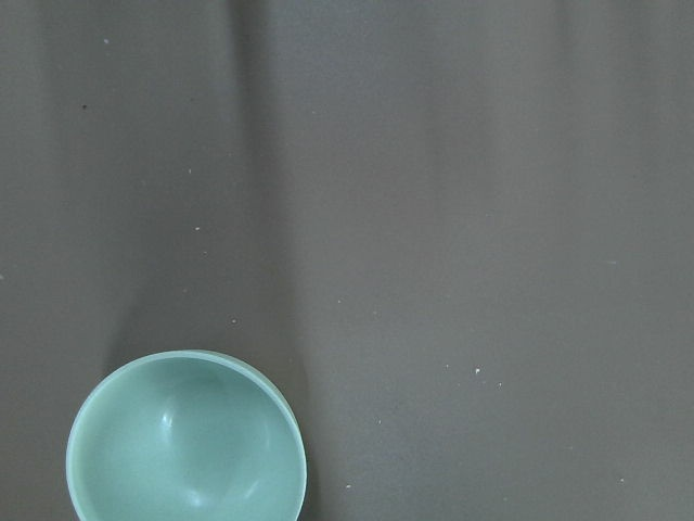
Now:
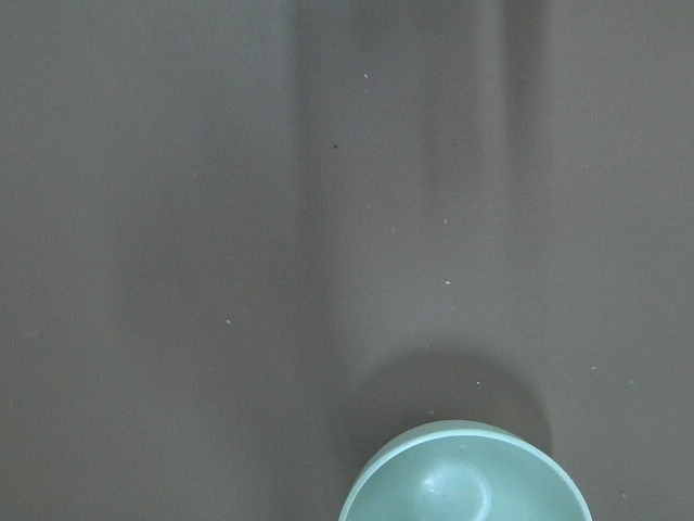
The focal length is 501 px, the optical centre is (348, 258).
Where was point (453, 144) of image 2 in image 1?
[191, 100]
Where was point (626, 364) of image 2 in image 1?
[368, 296]
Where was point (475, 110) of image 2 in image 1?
[207, 67]
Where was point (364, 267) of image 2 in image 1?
[120, 218]
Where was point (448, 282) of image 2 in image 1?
[197, 228]
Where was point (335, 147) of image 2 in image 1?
[85, 107]
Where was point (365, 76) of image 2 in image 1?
[106, 41]
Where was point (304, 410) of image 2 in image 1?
[76, 356]
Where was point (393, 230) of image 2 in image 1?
[143, 182]
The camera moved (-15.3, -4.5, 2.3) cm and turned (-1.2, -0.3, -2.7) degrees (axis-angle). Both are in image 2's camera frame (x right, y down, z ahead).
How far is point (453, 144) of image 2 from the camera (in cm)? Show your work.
Same point in image 1: (191, 100)
Lens distortion: small
With the camera's turn undone = (191, 100) rotated by (1.2, 0.3, 2.7) degrees = (201, 81)
Parallax in x = 201 − 453 = -252 px
Pixels from centre = 201 − 348 = -147 px
Depth = (focal length × move right − pixels from centre × move ahead) ÷ parallax = (501 × (-15.3) − (-147) × 2.3) ÷ (-252) = (-7665.3 − (-338.1)) ÷ (-252) = -7327.2 ÷ (-252) = 29.1 cm
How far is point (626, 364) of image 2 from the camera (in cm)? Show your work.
Same point in image 1: (368, 296)
Lens distortion: small
With the camera's turn undone = (368, 296) rotated by (1.2, 0.3, 2.7) degrees = (369, 286)
Parallax in x = 369 − 626 = -257 px
Pixels from centre = 369 − 348 = 21 px
Depth = (focal length × move right − pixels from centre × move ahead) ÷ parallax = (501 × (-15.3) − 21 × 2.3) ÷ (-257) = (-7665.3 − 48.3) ÷ (-257) = -7713.6 ÷ (-257) = 30.0 cm
